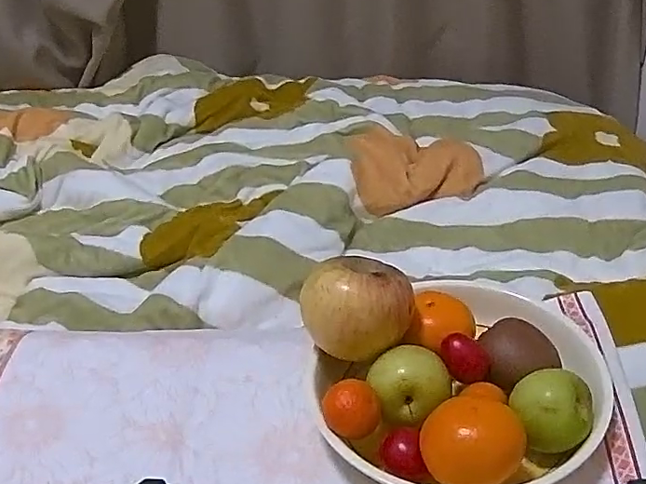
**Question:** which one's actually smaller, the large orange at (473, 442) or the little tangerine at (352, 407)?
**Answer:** little tangerine

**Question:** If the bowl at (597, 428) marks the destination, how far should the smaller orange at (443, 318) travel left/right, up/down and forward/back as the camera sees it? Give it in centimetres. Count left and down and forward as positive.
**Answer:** -9.3, 6.9, -6.0

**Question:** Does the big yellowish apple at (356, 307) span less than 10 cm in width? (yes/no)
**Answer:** yes

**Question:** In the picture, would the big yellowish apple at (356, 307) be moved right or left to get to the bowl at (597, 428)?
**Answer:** right

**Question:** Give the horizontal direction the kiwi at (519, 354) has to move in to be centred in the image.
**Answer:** left

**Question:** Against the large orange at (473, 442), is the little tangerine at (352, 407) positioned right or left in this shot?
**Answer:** left

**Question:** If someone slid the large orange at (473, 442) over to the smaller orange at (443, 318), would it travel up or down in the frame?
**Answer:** up

